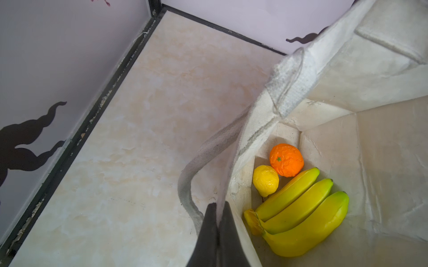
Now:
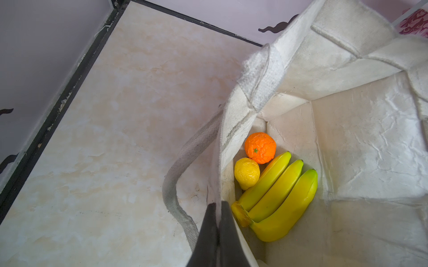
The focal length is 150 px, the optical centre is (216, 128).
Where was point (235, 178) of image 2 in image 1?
[252, 184]
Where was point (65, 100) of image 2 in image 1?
[105, 97]
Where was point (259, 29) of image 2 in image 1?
[286, 39]
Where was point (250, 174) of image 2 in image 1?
[269, 183]
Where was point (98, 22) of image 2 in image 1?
[137, 29]
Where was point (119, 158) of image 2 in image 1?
[147, 154]
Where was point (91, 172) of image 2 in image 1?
[122, 164]
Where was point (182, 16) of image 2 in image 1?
[212, 25]
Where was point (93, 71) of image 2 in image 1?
[131, 73]
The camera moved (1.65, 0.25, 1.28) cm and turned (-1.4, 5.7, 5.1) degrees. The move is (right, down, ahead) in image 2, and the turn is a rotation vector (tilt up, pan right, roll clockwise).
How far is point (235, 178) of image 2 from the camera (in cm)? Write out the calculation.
In image 1: (252, 184)
Lens distortion: small
Without the rotation = (252, 184) rotated by (1.4, -5.7, -5.1) degrees = (241, 176)
Shift in x = 241 - 235 = 6 px, too small to triangulate
Depth ≈ 32.2 cm
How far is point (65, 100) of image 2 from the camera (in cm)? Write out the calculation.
In image 1: (105, 97)
Lens distortion: small
Without the rotation = (105, 97) rotated by (1.4, -5.7, -5.1) degrees = (77, 102)
Shift in x = 77 - 65 = 12 px
Pixels from centre = 77 - 216 = -139 px
Depth = (focal length * move right - pixels from centre * move ahead) / shift = (150 * 1.65 - (-139) * 1.28) / 12 = (247.5 - (-177.92)) / 12 = 425.42 / 12 = 35.5 cm
